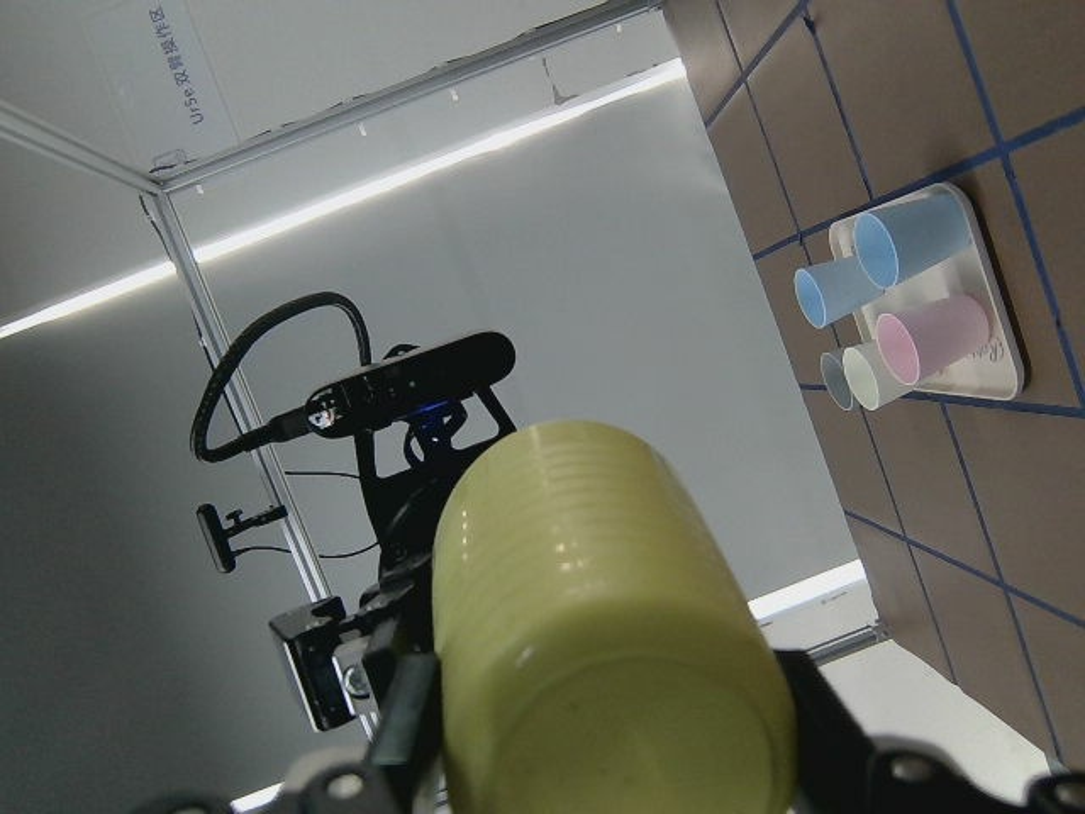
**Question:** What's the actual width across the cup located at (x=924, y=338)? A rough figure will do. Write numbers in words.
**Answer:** Six centimetres.

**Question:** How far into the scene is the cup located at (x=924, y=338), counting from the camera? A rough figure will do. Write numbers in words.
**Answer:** Seventy-six centimetres.

